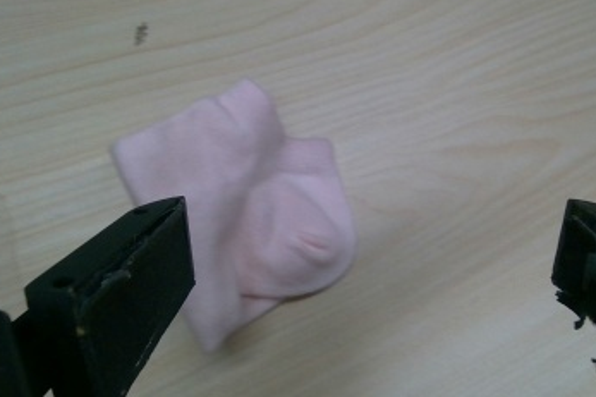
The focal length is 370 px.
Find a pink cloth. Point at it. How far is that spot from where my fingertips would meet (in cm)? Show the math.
Where the fingertips would meet: at (370, 215), depth ≈ 11.4 cm
Pink cloth: at (256, 177), depth ≈ 15.3 cm
Ahead = object depth - fingertip depth = 15.3 - 11.4 = 3.9 cm
Right of the fingertips ≈ -4.3 cm
Down from the fingertips ≈ -1.3 cm
Total distance = sqrt(ahead^2 + right^2 + down^2) = sqrt(3.9^2 + (-4.3)^2 + (-1.3)^2) = 5.9 cm
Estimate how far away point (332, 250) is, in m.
0.17
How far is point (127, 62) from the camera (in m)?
0.19
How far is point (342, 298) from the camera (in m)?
0.17
